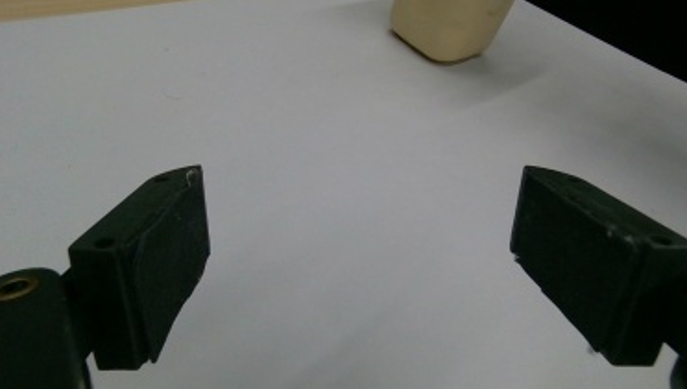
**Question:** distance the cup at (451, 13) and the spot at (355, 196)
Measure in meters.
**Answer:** 0.196 m

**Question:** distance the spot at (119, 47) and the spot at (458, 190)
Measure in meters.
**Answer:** 0.261 m

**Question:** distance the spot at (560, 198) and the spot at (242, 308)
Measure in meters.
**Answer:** 0.138 m

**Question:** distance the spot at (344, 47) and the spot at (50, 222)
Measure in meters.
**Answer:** 0.263 m

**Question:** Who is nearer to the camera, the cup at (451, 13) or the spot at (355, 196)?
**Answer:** the spot at (355, 196)

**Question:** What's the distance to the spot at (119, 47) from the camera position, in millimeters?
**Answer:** 285 mm

